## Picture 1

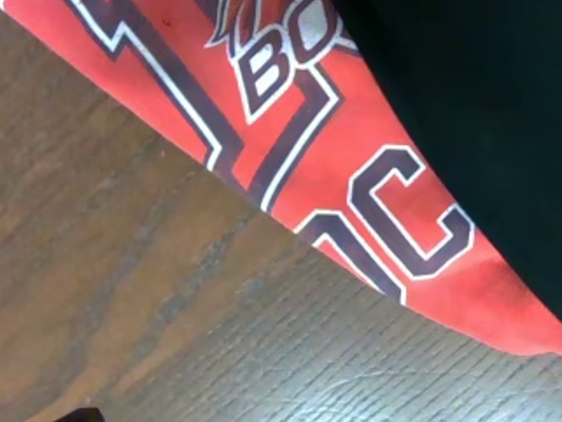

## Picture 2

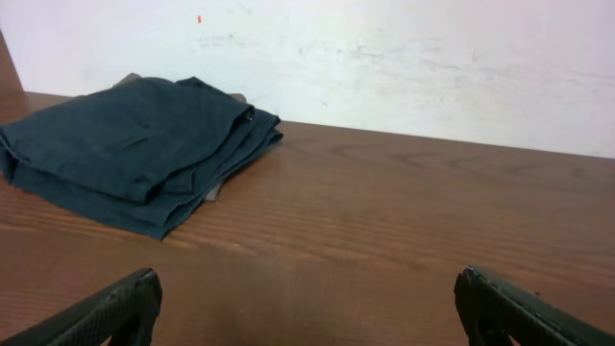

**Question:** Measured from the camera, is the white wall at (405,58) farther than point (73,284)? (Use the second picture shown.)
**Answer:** yes

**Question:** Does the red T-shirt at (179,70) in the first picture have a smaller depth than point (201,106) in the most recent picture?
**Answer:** yes

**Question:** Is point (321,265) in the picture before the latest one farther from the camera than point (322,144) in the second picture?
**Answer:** no

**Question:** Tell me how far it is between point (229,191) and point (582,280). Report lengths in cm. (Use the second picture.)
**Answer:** 41.5 cm

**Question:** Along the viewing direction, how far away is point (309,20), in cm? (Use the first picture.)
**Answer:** 20.4 cm

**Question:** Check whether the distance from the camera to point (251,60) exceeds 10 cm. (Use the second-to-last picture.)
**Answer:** yes

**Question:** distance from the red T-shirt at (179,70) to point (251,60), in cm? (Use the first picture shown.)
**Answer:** 2.5 cm

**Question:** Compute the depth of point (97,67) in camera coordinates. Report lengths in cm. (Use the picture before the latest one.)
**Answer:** 21.5 cm

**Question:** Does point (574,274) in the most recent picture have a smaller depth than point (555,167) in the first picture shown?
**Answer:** no

